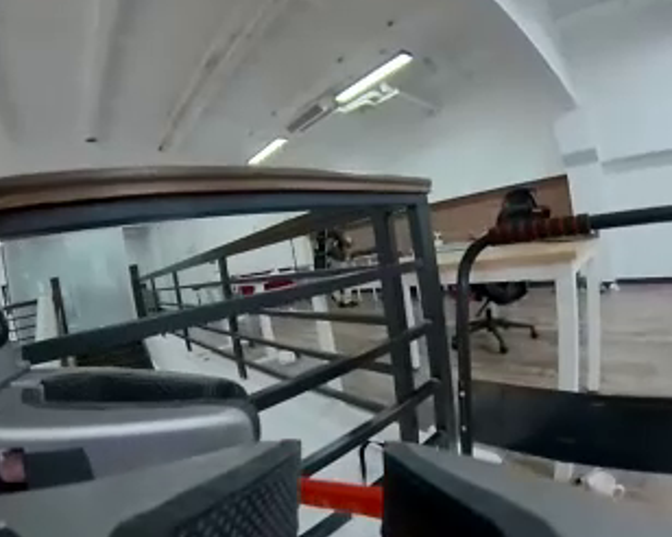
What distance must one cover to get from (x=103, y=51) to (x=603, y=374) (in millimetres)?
5280

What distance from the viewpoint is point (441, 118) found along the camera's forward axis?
15.169 ft

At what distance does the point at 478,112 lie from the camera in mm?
4193

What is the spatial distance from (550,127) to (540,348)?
3.04 meters

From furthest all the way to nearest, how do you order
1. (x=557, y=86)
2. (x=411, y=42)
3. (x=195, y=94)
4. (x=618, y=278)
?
(x=195, y=94), (x=411, y=42), (x=618, y=278), (x=557, y=86)

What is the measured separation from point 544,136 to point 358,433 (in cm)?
440.9

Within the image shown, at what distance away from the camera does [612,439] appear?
0.44 metres

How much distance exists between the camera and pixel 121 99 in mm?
4079

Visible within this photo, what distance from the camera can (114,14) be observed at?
2.46m

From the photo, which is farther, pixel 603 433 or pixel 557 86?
pixel 557 86

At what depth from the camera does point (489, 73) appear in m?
3.94

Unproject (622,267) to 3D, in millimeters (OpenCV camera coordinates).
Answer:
(3368, -49, 3173)

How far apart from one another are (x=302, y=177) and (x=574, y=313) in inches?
32.09

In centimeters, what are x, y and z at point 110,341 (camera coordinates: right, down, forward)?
(-32.7, 10.3, 41.8)

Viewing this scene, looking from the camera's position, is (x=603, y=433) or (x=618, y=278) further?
(x=618, y=278)

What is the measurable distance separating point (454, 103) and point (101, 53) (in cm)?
458.9

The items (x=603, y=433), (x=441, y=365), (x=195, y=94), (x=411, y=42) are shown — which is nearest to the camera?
(x=603, y=433)

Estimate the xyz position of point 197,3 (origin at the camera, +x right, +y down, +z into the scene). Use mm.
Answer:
(-1414, -2733, 2770)

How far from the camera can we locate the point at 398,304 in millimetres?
1026

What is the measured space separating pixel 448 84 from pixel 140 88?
4398 millimetres

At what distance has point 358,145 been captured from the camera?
585.7cm

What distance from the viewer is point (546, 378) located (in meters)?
1.61

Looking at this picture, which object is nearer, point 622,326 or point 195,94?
point 622,326
